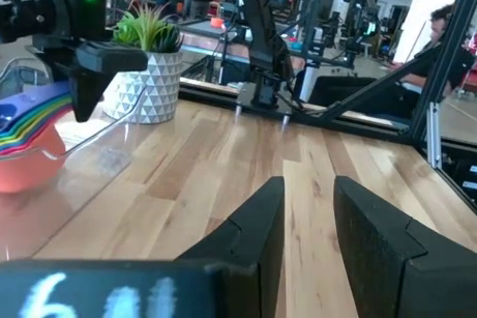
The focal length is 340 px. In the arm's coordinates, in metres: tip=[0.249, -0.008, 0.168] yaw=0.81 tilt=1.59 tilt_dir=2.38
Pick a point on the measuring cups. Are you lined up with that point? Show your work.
Measuring cups: pixel (6, 132)
Where the gripper would land if lowered vertically: below the picture
Error right in the picture ≈ -0.251 m
Error up in the picture ≈ 0.193 m
Picture right, in the arm's axes = (cos(yaw), sin(yaw)) = (cos(0.81), sin(0.81)) = (0.689, 0.724)
Picture up, in the arm's axes = (-sin(yaw), cos(yaw)) = (-0.724, 0.689)
Move = error right × picture right + error up × picture up = -0.251 × (0.689, 0.724) + 0.193 × (-0.724, 0.689) = (-0.313, -0.049) m
Target = tip + move = (0.249, -0.008) + (-0.313, -0.049) = (-0.064, -0.057) m
Distance to move = √((-0.313)² + (-0.049)²) = 0.317 m
Lined up (within 0.02 m)? 0.317 ≥ 0.02, so no
